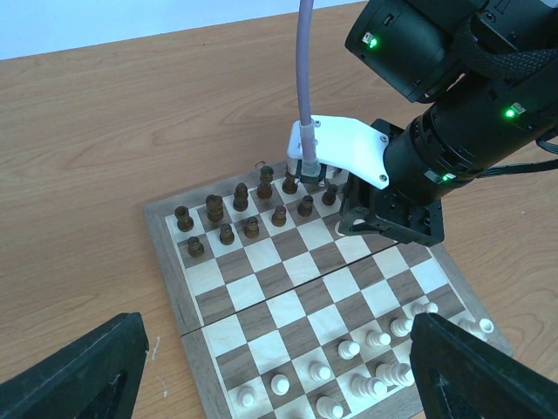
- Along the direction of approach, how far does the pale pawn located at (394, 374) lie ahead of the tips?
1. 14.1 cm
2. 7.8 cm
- 1. 14.1 cm
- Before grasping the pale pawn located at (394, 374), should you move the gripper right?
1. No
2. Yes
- 2. Yes
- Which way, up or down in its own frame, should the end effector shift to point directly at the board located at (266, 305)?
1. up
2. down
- 2. down
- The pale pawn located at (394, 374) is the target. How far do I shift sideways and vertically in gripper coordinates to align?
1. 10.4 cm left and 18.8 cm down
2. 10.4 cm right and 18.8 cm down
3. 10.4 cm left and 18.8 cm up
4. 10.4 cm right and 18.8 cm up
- 2. 10.4 cm right and 18.8 cm down
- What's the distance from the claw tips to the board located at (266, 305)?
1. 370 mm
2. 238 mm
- 2. 238 mm
